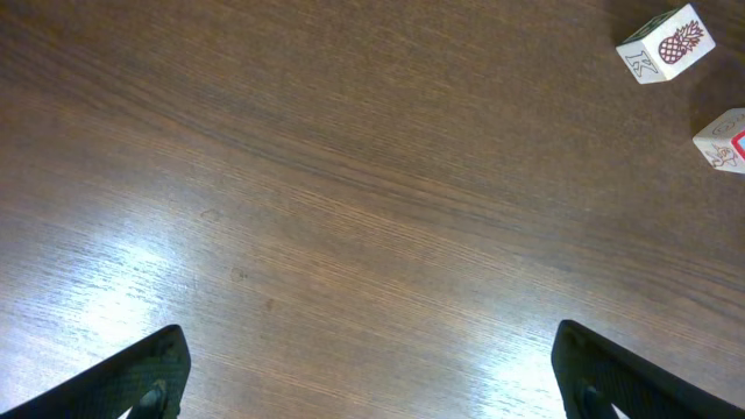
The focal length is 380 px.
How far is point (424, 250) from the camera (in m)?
0.287
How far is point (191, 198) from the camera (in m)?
0.289
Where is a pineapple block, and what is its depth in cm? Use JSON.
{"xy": [666, 44], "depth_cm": 21.7}
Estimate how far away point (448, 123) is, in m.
0.264
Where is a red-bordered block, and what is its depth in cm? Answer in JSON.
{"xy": [724, 140], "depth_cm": 23.2}
